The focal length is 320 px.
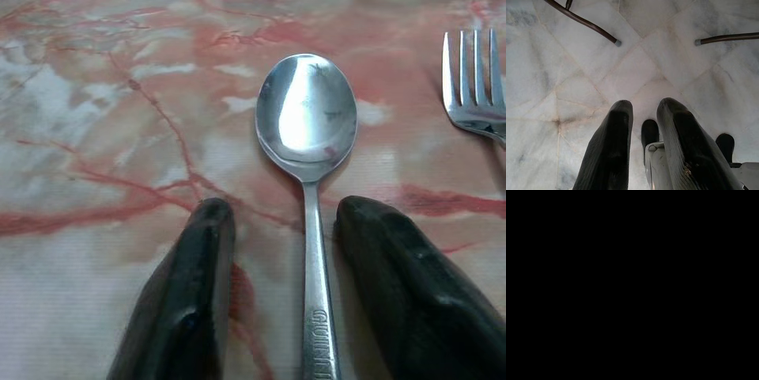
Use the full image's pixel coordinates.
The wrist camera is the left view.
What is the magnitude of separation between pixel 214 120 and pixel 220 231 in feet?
0.232

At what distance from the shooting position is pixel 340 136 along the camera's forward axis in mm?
121

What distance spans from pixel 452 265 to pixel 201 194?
0.270ft

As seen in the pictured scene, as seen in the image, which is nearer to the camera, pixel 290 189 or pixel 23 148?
pixel 290 189

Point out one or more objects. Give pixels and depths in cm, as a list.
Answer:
- spoon [305, 128]: 12.4 cm
- fork [477, 116]: 12.9 cm

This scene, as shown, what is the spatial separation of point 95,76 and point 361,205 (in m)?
0.161

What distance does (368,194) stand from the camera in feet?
0.369

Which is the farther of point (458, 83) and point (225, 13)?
point (225, 13)

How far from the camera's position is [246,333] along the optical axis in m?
0.088

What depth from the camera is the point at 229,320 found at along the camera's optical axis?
0.091 metres

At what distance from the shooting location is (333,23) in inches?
7.51

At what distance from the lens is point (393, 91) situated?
145mm

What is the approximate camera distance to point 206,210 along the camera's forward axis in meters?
0.099

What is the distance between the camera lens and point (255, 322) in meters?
0.089

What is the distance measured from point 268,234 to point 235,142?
0.046m

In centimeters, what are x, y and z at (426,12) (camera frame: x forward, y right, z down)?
(18.8, 10.2, -10.4)

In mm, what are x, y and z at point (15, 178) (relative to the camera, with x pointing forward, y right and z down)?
(135, -100, -5)

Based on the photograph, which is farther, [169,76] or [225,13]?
[225,13]
